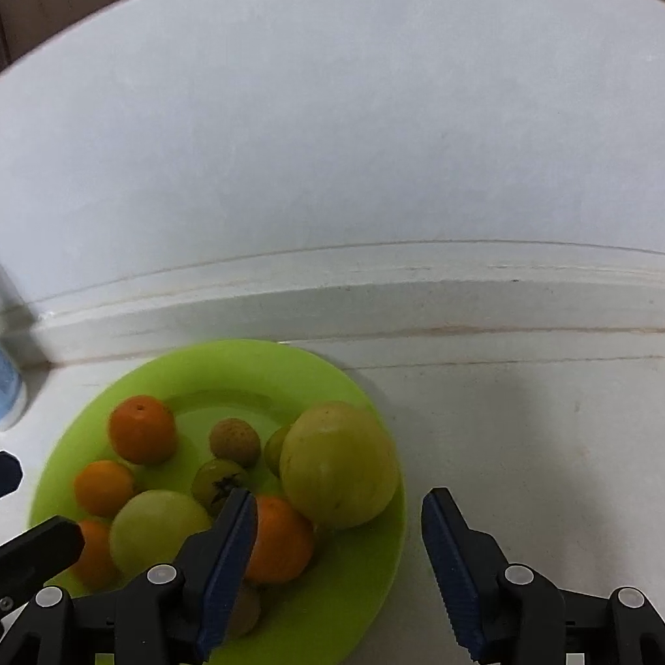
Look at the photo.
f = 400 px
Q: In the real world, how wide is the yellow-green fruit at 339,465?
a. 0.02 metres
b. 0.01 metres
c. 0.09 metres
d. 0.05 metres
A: d
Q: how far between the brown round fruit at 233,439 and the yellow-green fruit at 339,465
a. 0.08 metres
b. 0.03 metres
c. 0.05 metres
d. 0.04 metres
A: a
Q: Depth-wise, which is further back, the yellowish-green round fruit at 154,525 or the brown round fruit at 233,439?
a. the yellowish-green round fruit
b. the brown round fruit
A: b
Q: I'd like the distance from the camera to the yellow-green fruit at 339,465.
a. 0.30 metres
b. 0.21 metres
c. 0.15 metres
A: c
